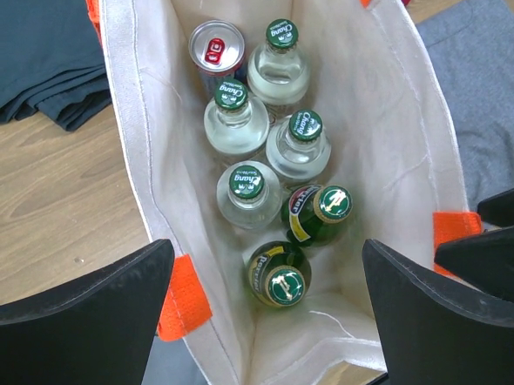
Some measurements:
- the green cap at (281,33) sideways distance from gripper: right: 0.7 centimetres
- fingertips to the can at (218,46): 24.2 centimetres
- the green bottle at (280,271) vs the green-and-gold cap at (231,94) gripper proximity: the green bottle
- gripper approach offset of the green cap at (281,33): 20.9 centimetres
